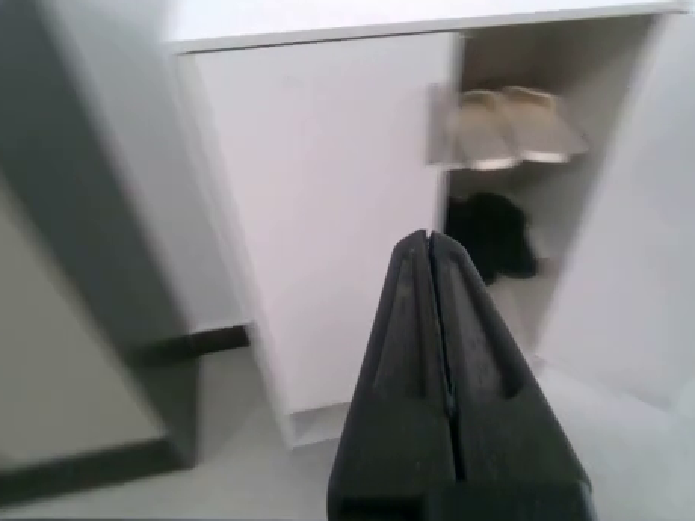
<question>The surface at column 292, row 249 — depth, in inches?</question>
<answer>Approx. 22.5 inches</answer>
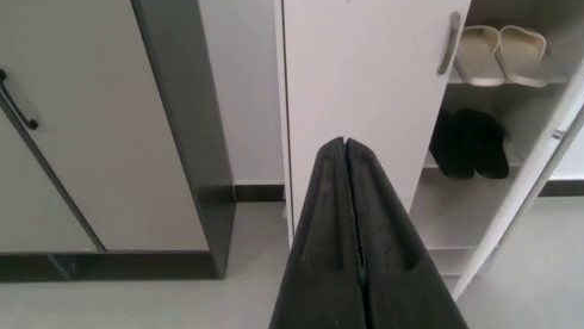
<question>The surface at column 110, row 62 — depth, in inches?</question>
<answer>Approx. 21.1 inches</answer>
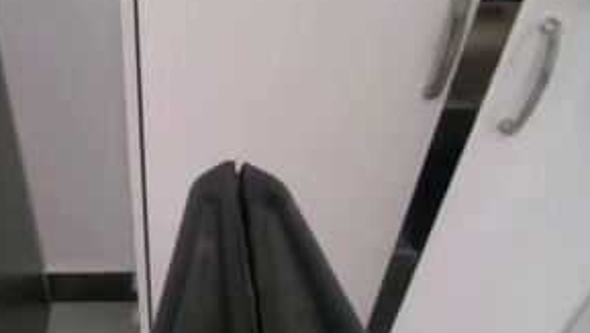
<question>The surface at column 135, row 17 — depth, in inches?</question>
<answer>Approx. 17.5 inches</answer>
